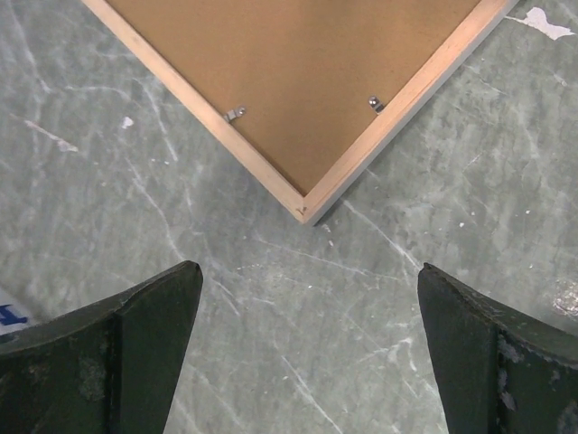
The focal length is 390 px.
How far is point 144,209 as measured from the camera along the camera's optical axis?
1.233 ft

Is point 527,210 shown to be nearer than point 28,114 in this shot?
Yes

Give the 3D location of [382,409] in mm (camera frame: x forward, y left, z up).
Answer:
(287, -71, -145)

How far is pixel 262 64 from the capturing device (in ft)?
1.081

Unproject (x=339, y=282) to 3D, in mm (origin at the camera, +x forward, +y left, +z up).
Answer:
(304, -40, -51)

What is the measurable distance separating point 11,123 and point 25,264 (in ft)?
0.504

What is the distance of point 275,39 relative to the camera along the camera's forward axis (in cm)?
32.6

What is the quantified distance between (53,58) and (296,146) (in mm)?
296

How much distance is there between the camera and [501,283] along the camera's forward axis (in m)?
0.260

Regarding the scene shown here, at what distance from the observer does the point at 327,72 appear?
307mm

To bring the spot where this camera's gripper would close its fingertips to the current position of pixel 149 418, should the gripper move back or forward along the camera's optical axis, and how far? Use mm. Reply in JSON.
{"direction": "back", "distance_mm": 42}

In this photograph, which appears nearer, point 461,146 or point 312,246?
point 461,146

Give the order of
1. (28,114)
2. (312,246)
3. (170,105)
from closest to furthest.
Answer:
(312,246) < (170,105) < (28,114)

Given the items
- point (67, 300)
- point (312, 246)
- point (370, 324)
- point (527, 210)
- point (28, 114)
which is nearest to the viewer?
point (527, 210)

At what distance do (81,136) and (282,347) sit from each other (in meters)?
0.289

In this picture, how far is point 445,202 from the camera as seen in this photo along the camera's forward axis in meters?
0.276

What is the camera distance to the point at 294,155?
1.029 feet

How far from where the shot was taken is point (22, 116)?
441 mm

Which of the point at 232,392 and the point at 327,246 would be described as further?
the point at 232,392

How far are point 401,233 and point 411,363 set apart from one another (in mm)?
97

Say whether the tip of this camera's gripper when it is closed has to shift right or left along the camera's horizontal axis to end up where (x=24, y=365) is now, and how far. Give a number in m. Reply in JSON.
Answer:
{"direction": "left", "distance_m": 0.049}

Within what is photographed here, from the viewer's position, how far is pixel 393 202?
290 mm

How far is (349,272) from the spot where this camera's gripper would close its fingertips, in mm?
159

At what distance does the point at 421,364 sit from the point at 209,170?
9.29 inches

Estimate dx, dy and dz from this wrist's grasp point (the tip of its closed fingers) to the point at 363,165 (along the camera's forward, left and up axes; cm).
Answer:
(14.2, -4.9, 5.8)

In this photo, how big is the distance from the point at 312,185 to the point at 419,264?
101 millimetres

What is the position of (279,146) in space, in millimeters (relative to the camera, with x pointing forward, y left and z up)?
(320, 7, 57)
